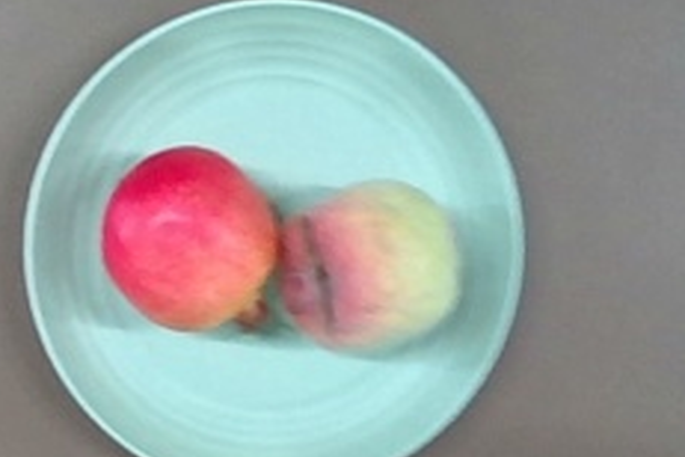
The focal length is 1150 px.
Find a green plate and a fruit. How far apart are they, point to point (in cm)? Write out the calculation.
Green plate: pixel (309, 90), depth ≈ 53.2 cm
Fruit: pixel (191, 229), depth ≈ 47.7 cm
Offset across the image ≈ 8.9 cm
Depth offset = 53.2 - 47.7 = 5.5 cm
Total distance = √(offset across the image² + depth offset²) = √(8.9² + 5.5²) = 10.5 cm
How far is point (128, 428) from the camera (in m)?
0.54
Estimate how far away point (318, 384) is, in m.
0.55
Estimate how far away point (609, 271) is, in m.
0.55
